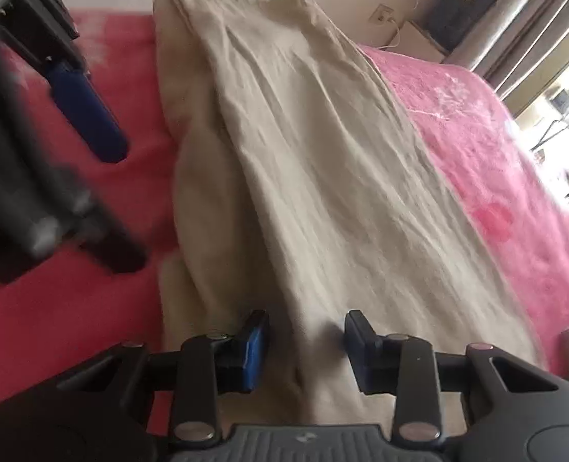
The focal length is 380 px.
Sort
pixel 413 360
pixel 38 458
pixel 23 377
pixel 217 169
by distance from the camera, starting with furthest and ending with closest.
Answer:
pixel 217 169
pixel 23 377
pixel 413 360
pixel 38 458

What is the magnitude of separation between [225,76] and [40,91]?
0.125 meters

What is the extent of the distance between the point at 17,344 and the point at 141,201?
95 millimetres

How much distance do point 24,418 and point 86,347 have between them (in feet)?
0.287

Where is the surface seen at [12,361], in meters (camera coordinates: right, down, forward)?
(-0.108, 0.048, 0.115)

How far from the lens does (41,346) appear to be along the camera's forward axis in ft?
0.410

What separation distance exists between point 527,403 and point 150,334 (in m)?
0.139

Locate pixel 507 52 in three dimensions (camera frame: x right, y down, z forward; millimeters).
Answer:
(894, -754, 1245)

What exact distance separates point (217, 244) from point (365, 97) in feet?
0.604

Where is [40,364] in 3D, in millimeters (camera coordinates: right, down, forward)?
(-97, 50, 121)

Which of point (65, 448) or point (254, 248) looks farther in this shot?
point (254, 248)

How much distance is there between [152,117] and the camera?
0.226 meters

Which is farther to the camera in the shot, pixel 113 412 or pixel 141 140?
pixel 141 140

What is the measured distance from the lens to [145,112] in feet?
0.745

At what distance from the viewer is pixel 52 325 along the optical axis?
132 millimetres

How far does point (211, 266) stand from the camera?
152 mm

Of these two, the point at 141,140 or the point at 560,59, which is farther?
the point at 560,59

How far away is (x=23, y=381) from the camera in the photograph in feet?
0.372

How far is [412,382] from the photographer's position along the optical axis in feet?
0.240

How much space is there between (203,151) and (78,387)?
0.132 m

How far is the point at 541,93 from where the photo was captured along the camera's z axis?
145.5 centimetres

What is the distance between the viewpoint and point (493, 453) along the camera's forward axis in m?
0.046

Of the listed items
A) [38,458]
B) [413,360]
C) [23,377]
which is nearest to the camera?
[38,458]
